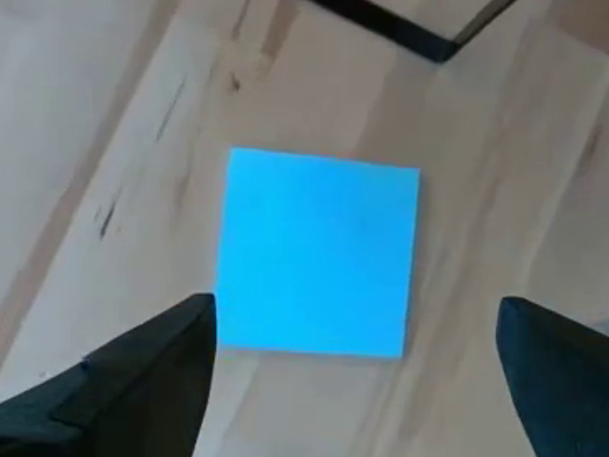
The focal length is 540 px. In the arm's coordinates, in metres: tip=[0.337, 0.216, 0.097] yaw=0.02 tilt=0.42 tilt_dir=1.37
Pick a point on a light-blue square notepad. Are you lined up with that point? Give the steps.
Light-blue square notepad: pixel (316, 251)
Going straight down, the gripper lands at: (320, 292)
Error right in the picture: about -0.002 m
Error up in the picture: about 0.017 m
Picture right, in the arm's axes = (cos(yaw), sin(yaw)) = (cos(0.02), sin(0.02)) = (1.000, 0.020)
Picture up, in the arm's axes = (-sin(yaw), cos(yaw)) = (-0.020, 1.000)
Move = error right * picture right + error up * picture up = -0.002 * (1.000, 0.020) + 0.017 * (-0.020, 1.000) = (-0.002, 0.017) m
Target = tip + move = (0.337, 0.216) + (-0.002, 0.017) = (0.335, 0.233) m
Distance to move = sqrt((-0.002)^2 + 0.017^2) = 0.017 m
Lined up (within 0.02 m)? 0.017 < 0.02, so yes
